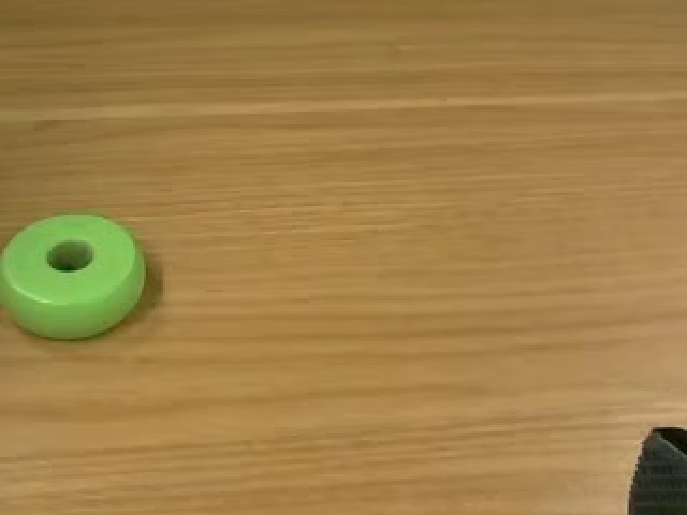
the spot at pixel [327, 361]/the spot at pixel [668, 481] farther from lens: The spot at pixel [327, 361].
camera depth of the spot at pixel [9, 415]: 26.4 centimeters.
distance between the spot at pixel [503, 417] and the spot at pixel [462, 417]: 1.4 centimeters.
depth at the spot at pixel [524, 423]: 29.1 centimeters.
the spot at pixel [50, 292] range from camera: 27.9 centimeters.
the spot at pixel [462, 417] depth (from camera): 29.0 centimeters.
